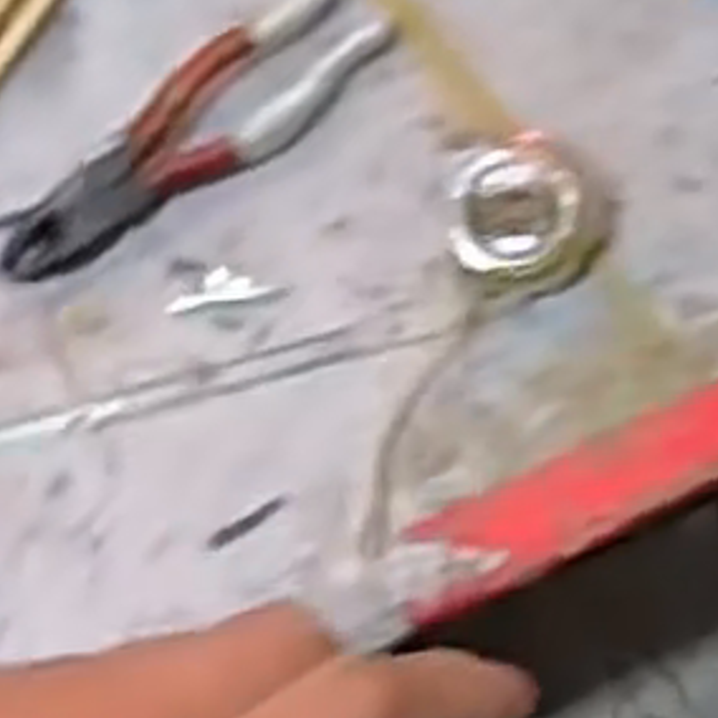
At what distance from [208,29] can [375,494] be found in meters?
0.196

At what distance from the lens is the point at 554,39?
27.96 inches

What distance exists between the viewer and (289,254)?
2.338 ft

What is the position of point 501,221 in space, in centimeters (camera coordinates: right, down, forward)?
(5.2, -5.0, 66.2)

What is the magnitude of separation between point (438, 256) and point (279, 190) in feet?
0.224

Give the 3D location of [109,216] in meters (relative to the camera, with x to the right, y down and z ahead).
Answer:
(-0.097, -0.056, 0.720)

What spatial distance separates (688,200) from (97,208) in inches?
9.09

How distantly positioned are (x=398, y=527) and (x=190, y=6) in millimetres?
221

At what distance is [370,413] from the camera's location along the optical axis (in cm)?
69.2

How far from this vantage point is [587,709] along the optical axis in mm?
1386

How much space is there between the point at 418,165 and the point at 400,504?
132 mm

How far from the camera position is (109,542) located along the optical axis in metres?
0.708

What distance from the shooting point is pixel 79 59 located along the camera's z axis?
2.406 ft

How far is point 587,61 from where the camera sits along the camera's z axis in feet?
2.319

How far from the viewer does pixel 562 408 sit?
691mm

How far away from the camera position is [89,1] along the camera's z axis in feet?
2.397

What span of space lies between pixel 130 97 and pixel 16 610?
0.667ft

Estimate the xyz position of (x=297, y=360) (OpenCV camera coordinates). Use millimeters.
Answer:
(-24, 0, 707)
